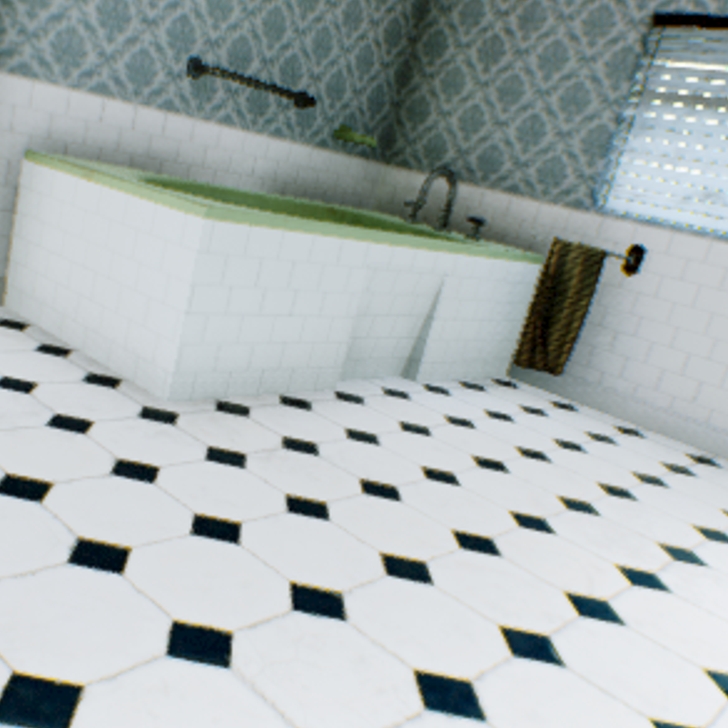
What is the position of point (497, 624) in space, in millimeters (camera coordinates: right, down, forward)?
(347, 715, 2256)

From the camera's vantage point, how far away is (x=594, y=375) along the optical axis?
210 inches

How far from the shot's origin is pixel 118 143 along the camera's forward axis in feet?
14.2

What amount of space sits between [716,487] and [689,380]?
2.99ft

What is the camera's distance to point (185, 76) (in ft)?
14.9

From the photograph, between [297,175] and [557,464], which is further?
[297,175]

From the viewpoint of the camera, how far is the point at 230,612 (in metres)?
1.92

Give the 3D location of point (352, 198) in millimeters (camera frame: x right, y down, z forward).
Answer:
(-126, -1250, 6087)

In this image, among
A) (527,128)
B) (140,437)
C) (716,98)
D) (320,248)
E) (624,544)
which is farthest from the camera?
(527,128)

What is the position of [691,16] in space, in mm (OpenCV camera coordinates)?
(1832, -2000, 4961)

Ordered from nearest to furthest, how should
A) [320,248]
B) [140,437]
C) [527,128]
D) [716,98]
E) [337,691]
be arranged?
[337,691]
[140,437]
[320,248]
[716,98]
[527,128]

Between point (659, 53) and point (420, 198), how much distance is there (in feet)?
5.26

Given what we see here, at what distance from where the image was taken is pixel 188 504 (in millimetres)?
2417

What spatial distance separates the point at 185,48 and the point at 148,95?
0.36 metres

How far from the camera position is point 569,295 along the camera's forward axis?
5.15 meters

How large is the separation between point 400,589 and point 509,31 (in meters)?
4.47

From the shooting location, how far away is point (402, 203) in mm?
6144

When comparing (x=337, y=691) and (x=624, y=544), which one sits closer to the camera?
(x=337, y=691)

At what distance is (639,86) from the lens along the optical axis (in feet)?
16.9

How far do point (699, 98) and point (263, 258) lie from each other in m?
3.00

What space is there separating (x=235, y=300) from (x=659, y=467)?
2.39 metres

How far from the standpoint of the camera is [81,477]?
2.39 metres

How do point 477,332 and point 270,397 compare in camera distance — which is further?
point 477,332
